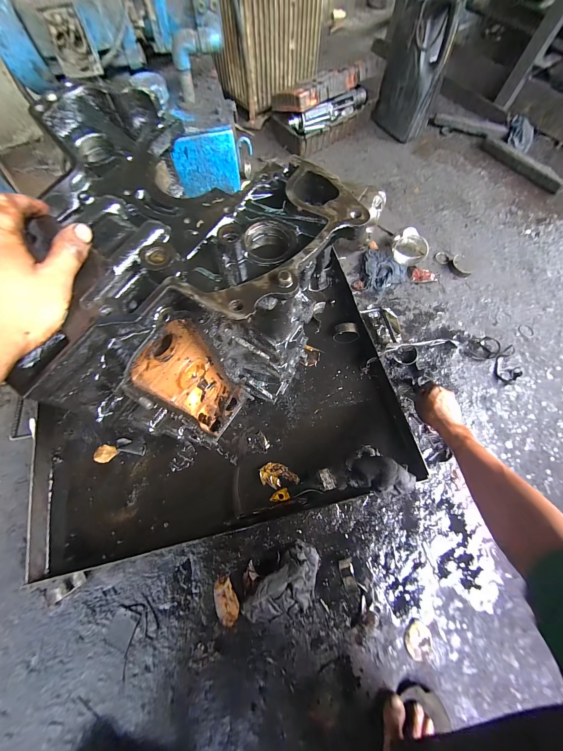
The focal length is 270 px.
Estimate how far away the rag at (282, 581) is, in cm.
52.0
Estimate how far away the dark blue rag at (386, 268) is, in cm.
81.1
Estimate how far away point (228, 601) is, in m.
0.518
